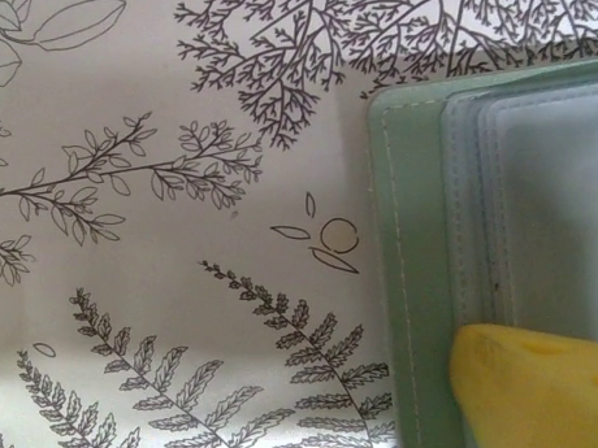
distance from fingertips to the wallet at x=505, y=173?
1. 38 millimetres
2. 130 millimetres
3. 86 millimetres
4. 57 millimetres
4.
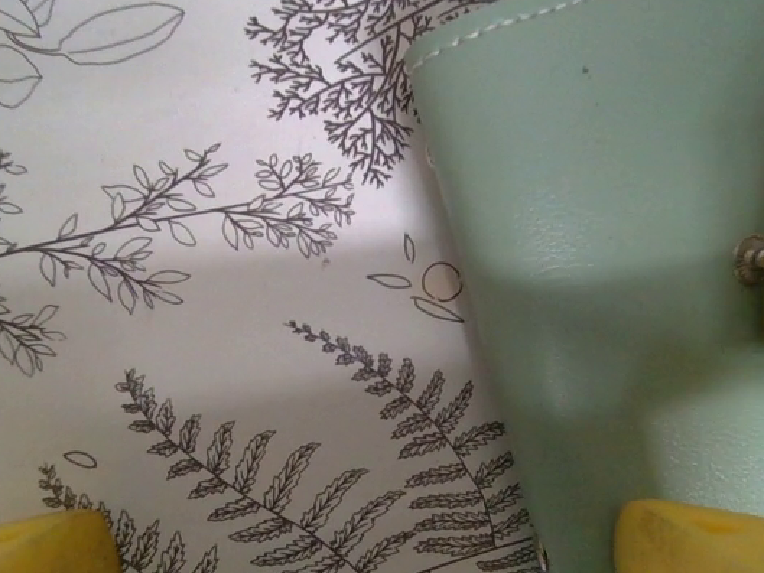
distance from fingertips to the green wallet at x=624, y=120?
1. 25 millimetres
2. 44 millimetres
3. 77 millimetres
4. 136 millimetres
3.
